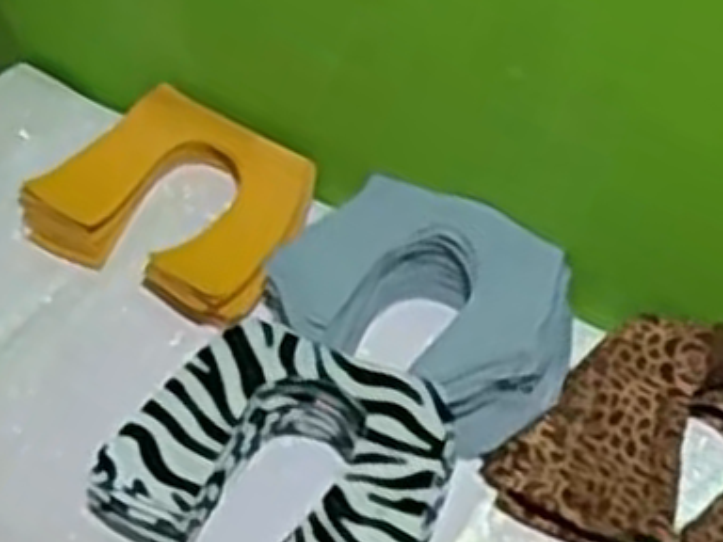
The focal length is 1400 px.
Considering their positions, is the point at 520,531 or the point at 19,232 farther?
the point at 19,232

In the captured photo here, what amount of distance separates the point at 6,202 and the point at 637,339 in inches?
14.60

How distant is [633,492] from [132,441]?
0.245 m

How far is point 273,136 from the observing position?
2.768 feet

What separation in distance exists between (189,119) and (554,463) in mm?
314

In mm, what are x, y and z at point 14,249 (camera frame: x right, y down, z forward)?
(-206, -12, 815)

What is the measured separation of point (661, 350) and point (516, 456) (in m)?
0.097

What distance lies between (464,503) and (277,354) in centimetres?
11.9

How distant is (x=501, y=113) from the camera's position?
0.723 meters

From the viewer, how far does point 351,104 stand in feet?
2.572

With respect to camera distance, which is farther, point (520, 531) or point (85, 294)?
point (85, 294)

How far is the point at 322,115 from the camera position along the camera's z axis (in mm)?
802

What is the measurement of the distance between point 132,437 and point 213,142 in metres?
0.235

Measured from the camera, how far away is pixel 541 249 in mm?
780

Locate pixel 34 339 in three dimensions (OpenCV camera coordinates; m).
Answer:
(-0.186, 0.040, 0.786)

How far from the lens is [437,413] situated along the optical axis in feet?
2.332

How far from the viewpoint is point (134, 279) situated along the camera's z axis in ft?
2.673

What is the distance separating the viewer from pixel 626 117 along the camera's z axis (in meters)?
0.698

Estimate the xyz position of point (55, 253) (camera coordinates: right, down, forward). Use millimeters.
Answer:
(-182, -10, 821)

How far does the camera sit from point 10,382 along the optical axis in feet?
2.522
